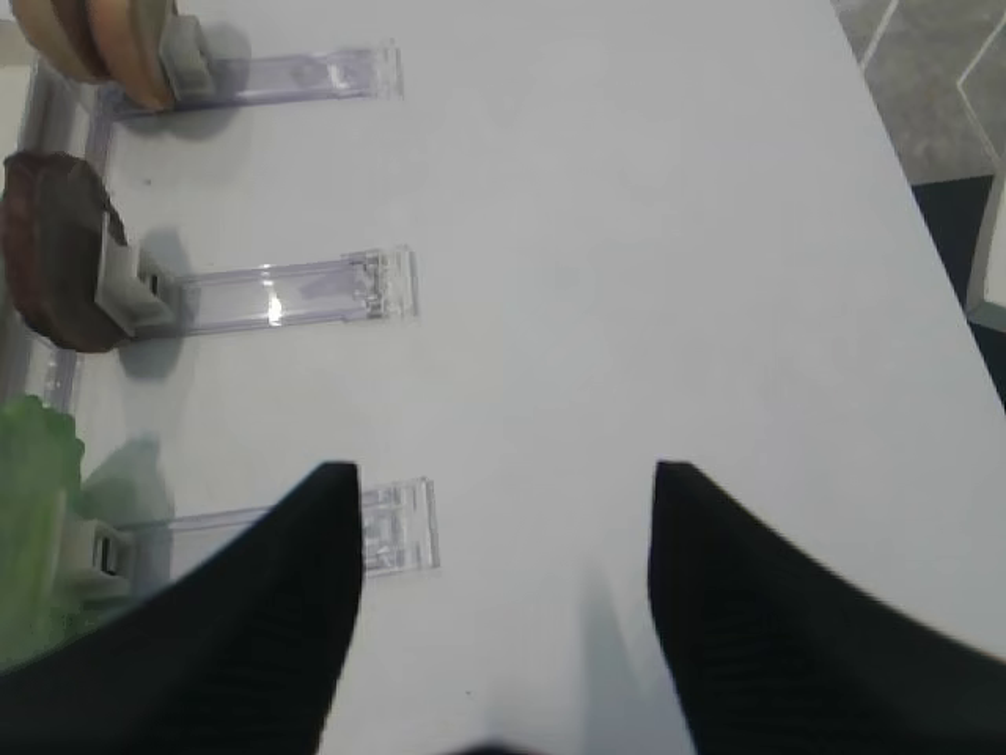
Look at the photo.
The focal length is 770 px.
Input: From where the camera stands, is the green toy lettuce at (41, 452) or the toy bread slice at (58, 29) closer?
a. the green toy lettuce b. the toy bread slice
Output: a
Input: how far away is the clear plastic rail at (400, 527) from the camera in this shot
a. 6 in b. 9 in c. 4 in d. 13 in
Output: d
